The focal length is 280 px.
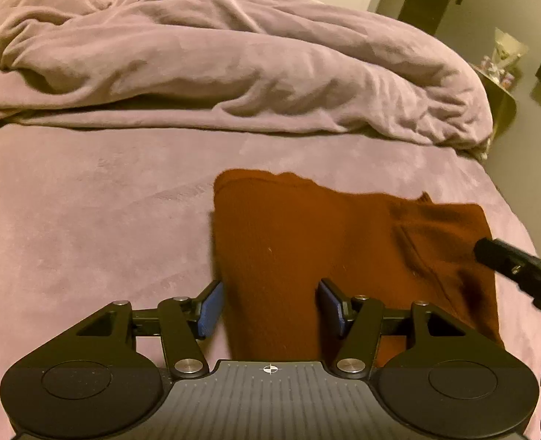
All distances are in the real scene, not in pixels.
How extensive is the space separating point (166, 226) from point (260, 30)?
1.260 ft

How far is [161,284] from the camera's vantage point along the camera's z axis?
19.4 cm

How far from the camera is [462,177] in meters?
0.415

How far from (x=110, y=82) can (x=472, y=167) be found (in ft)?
2.204

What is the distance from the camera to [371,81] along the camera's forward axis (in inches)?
15.04

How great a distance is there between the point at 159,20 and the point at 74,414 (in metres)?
0.529

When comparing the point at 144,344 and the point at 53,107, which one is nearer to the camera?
the point at 144,344

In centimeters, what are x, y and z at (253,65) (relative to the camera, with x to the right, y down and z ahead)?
(-2.3, -20.1, 32.2)

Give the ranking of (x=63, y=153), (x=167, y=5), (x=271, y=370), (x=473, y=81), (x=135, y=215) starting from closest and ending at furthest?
(x=271, y=370)
(x=135, y=215)
(x=63, y=153)
(x=167, y=5)
(x=473, y=81)

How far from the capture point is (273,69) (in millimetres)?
330

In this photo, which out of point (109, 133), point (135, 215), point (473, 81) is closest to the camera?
point (135, 215)

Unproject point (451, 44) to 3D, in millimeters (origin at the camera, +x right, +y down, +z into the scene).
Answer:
(1743, -1683, 1824)

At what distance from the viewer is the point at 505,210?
15.55 inches

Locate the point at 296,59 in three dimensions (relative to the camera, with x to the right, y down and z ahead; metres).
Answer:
(0.037, -0.226, 0.344)

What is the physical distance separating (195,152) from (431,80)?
494 millimetres

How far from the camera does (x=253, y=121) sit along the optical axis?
0.351m

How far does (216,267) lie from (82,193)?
0.161m

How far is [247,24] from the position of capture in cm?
39.6

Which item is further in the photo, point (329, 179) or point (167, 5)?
point (167, 5)

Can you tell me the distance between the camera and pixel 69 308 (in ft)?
0.527

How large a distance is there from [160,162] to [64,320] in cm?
18.8

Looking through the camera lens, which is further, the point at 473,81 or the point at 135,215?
the point at 473,81

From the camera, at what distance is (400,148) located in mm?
416
